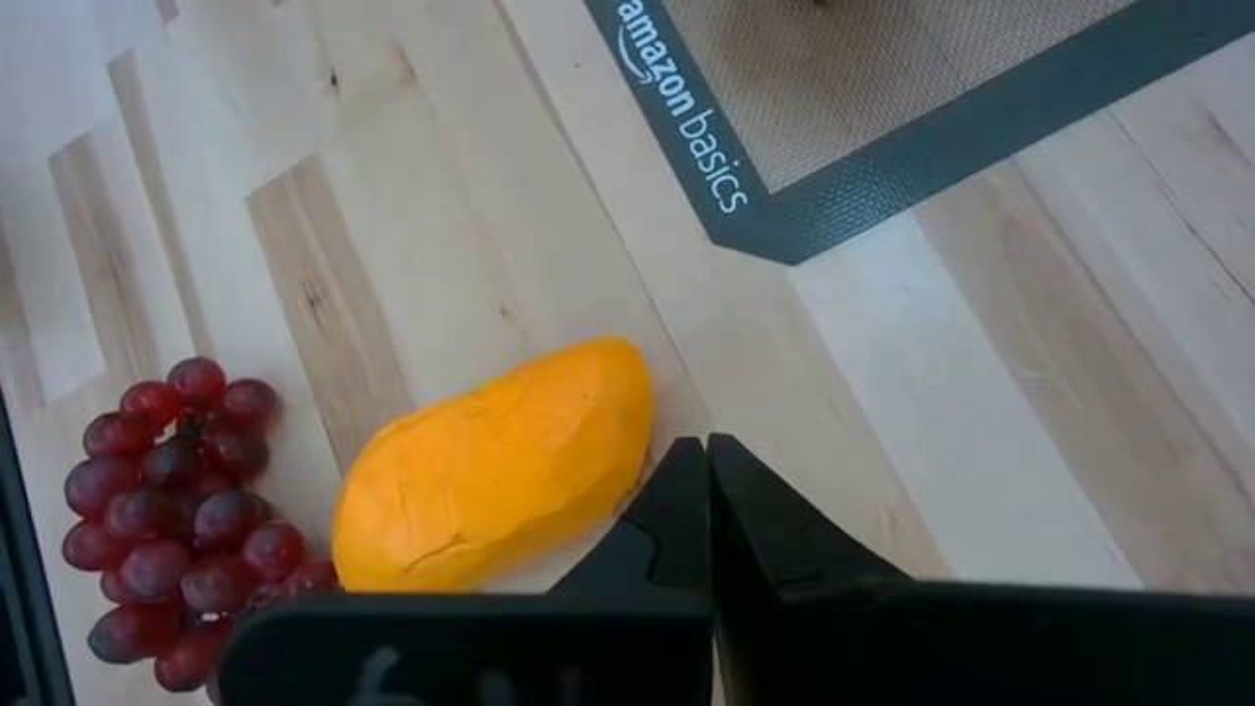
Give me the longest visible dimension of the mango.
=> 102 millimetres
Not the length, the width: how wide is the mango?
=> 51 millimetres
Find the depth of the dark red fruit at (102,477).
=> 200 millimetres
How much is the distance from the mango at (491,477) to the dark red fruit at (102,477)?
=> 133 millimetres
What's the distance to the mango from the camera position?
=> 174 millimetres
